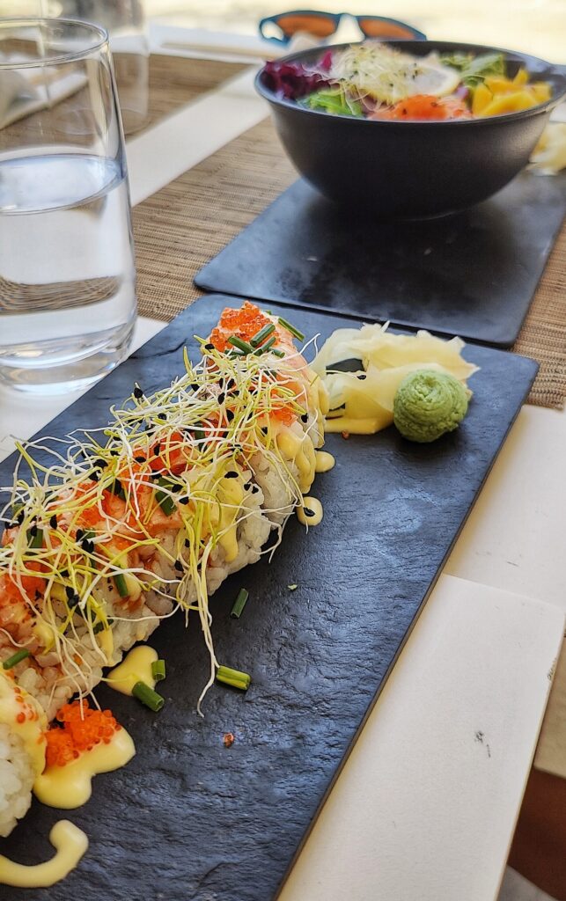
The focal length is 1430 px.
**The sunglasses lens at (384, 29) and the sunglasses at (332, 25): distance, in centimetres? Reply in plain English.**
The vector from the sunglasses lens at (384, 29) to the sunglasses at (332, 25) has a length of 5.2 cm.

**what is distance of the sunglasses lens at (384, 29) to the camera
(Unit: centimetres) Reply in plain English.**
The sunglasses lens at (384, 29) appears at a camera distance of 121.3 cm.

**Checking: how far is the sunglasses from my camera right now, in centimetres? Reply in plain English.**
Looking through the camera, the sunglasses are about 123.9 cm away.

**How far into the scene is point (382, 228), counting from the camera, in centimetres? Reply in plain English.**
The distance between the camera and point (382, 228) comes out to 101.3 cm.

